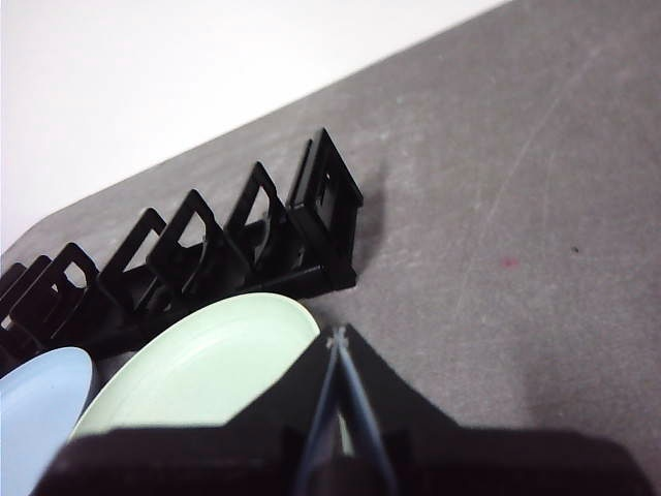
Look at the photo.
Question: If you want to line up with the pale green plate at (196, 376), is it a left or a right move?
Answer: I'm going with left.

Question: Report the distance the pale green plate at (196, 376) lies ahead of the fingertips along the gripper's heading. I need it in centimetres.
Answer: Still 18.0 cm.

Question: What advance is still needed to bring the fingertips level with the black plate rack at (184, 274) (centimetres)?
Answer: Still 25.2 cm.

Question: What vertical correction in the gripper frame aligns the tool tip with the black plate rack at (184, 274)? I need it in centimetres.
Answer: In gripper coordinates, the vertical correction needed to align with the black plate rack at (184, 274) is 9.6 cm down.

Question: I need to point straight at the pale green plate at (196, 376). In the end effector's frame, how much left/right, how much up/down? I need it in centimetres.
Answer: Move the gripper 10.7 cm left and 14.8 cm down.

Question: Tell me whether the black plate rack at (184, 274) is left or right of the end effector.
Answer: Confirmed: left.

